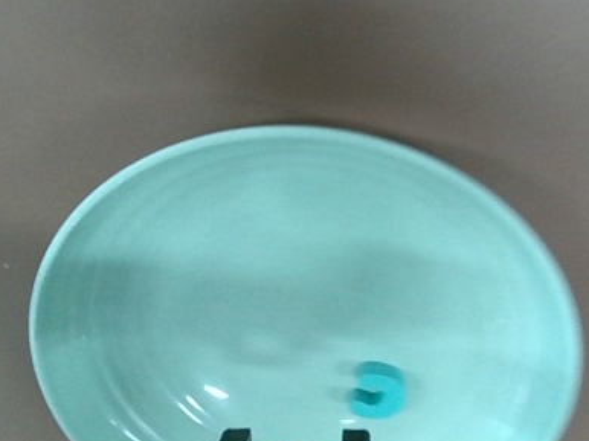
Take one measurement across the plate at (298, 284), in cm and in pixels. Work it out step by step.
Physical size ≈ 18.9 cm
Opposite edges: (32, 297), (580, 344)
Size in pixels = √((580 - 32)² + (344 - 297)²) = 550 px
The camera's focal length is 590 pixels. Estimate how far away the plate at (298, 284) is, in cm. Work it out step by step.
Distance from the camera = focal length × physical size / size in pixels = 590 × 18.9 / 550 = 20.3 cm
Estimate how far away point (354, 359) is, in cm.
23.6
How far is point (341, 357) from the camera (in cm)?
23.7
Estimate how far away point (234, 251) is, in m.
0.214
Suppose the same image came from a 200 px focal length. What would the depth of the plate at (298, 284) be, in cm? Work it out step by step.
Distance from the camera = focal length × physical size / size in pixels = 200 × 18.9 / 550 = 6.9 cm
